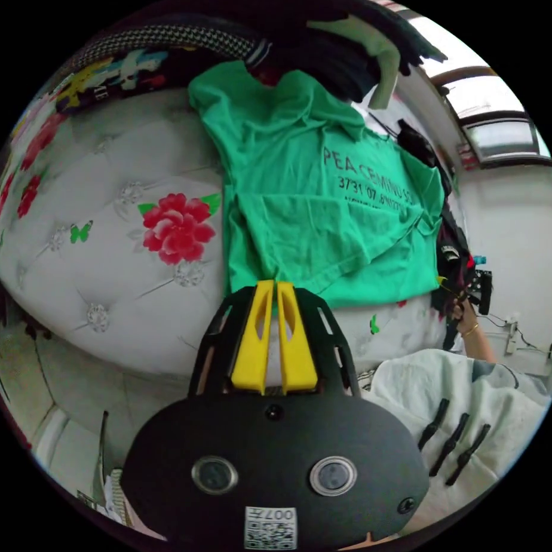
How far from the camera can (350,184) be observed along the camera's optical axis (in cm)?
26.7

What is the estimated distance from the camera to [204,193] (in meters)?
0.18

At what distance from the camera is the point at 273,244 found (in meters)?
0.22

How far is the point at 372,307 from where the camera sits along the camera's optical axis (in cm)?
28.5

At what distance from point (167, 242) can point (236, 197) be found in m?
0.10

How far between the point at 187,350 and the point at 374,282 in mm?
316

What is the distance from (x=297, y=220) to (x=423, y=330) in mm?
561

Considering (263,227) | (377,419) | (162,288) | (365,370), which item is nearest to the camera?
(377,419)

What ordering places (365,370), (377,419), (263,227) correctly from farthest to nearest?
(365,370)
(263,227)
(377,419)

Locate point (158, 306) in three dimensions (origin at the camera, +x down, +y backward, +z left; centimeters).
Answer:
(3.2, -15.5, 12.9)

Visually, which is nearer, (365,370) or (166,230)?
(166,230)

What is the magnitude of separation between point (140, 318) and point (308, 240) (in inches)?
9.13

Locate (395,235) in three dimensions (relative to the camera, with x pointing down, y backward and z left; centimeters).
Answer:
(-9.1, -30.3, -25.9)

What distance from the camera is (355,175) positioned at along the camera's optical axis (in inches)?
10.81

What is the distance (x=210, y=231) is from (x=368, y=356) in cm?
34.7

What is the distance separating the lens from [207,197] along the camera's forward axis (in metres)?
0.18

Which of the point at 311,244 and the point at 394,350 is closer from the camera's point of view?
the point at 311,244

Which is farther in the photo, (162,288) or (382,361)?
(382,361)

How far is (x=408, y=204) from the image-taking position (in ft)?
1.18

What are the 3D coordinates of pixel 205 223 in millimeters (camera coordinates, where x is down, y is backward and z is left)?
(-61, -181, 82)

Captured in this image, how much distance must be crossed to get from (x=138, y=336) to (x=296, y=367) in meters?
0.18

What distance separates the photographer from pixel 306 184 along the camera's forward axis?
0.23 meters

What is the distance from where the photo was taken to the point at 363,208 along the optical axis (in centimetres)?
26.9
